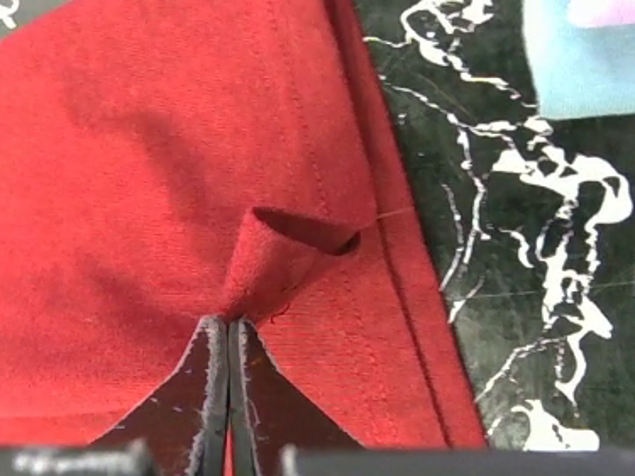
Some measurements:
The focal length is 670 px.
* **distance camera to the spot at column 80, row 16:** 193 mm
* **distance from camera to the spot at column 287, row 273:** 166 mm
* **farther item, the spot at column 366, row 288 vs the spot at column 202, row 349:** the spot at column 366, row 288
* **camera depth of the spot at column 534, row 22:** 135 mm
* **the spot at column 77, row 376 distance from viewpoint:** 208 mm
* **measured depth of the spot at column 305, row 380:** 190 mm
